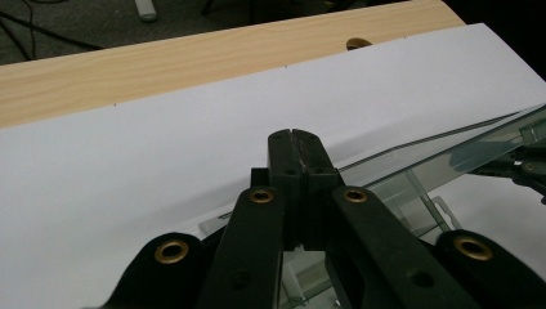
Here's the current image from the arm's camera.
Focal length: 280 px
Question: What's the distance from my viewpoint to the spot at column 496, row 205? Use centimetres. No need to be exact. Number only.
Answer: 31

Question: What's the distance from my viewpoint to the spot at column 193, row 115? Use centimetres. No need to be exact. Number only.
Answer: 30

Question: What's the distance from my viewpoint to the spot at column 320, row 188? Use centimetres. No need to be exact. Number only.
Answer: 9

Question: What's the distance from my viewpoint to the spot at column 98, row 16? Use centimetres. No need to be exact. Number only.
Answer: 115

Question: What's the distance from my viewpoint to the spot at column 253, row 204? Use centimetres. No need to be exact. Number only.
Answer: 7

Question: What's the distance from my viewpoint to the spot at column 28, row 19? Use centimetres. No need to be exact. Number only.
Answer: 108

